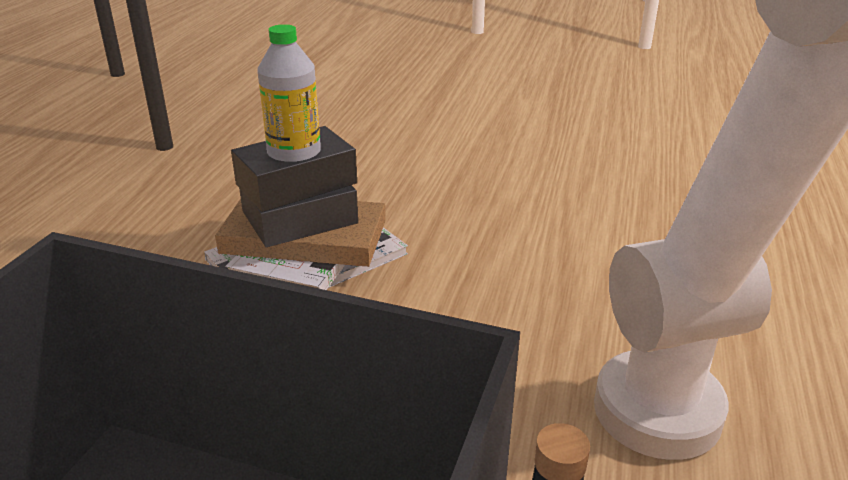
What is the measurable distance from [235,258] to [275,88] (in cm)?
22.6

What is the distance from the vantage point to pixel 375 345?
0.575 meters

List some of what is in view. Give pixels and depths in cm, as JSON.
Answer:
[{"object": "box", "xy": [294, 176], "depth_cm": 89.0}]

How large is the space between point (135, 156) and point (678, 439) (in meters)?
0.942

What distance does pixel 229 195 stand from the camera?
113.6 cm

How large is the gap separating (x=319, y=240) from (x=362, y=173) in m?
0.290

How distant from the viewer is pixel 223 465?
0.708 m

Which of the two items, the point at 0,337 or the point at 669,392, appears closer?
the point at 0,337

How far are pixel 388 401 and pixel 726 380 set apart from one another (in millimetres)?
407

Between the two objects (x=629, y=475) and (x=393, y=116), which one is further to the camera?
(x=393, y=116)

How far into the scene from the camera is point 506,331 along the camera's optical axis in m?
0.535

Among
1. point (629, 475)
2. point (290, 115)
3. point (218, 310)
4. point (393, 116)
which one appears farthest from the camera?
point (393, 116)

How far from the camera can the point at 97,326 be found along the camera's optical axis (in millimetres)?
673

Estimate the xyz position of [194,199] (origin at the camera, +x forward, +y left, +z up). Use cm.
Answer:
(112.5, 33.8, 6.0)

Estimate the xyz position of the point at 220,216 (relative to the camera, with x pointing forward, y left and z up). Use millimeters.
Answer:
(1085, 289, 33)

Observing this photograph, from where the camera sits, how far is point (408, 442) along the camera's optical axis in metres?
0.620

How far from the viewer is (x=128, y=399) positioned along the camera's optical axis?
717 mm

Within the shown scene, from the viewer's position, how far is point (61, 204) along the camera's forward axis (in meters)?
1.111
